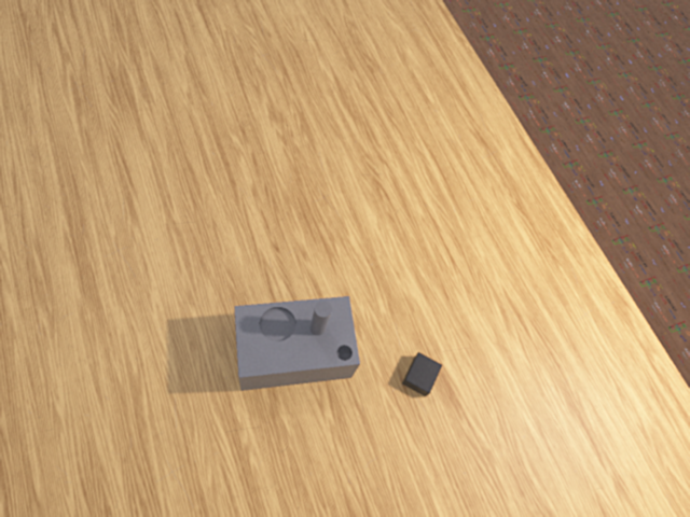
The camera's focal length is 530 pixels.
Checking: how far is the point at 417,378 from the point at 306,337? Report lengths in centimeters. 13.7
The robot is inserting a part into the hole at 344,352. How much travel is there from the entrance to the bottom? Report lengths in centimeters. 1.2
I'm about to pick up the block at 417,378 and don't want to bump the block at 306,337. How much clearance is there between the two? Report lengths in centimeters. 5.7
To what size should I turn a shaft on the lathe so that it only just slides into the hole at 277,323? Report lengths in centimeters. 3.8
